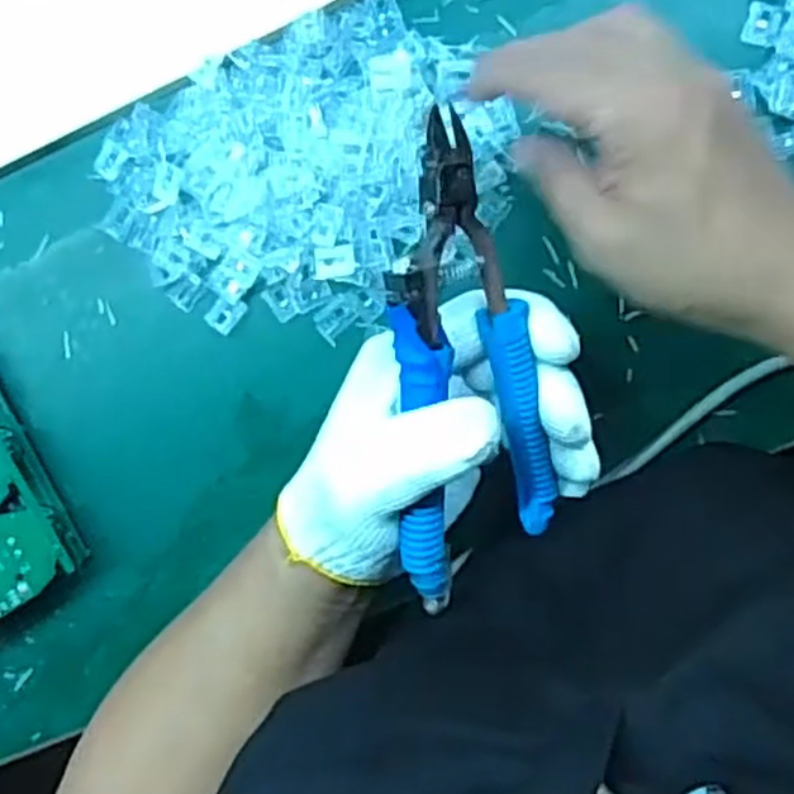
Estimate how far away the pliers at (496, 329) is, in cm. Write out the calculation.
Opposite edges: (426, 123), (449, 586)
Actual size across the view ≈ 18.4 cm
Apparent size = √((449 − 426)² + (586 − 123)²) = 464 px
Focal length ≈ 880 px
Depth = focal length × actual size / apparent size = 880 × 18.4 / 464 = 34.9 cm
